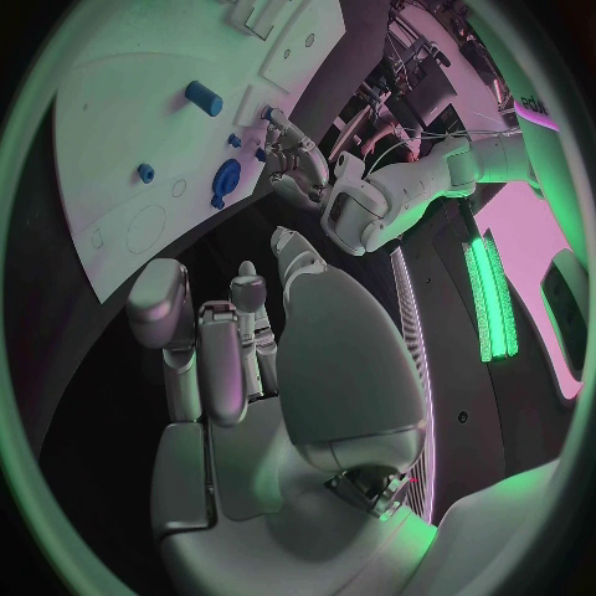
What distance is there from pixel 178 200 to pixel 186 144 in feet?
0.25

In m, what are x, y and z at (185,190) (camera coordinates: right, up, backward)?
(-0.155, 0.123, -0.192)

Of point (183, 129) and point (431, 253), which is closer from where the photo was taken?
point (183, 129)

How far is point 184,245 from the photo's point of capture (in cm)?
28.8

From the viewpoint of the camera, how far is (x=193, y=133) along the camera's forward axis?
0.13 meters

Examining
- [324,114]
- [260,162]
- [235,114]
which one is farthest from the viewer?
[324,114]

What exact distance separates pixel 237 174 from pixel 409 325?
6.756ft

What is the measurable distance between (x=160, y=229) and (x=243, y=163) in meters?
0.19

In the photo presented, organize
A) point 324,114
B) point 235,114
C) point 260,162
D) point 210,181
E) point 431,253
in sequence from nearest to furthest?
point 235,114 < point 210,181 < point 260,162 < point 324,114 < point 431,253

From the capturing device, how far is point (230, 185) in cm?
26.0

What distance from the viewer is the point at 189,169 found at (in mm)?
169

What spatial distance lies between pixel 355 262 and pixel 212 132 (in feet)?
5.21

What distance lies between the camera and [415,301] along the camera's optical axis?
5.752 ft

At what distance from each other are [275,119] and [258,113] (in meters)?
0.03

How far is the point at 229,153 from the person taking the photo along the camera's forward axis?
0.734 feet

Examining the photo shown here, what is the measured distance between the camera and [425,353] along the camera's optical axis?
130.5cm

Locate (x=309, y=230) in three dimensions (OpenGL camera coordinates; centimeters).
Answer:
(12.4, 41.3, -123.6)

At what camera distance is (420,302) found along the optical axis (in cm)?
166.8

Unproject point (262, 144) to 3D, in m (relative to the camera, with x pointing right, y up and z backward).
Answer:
(-0.063, 0.251, -0.286)

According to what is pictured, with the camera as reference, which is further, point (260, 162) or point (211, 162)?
point (260, 162)

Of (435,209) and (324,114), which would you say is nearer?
(324,114)

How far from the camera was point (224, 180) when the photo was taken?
0.25 m

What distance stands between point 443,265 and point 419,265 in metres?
0.42
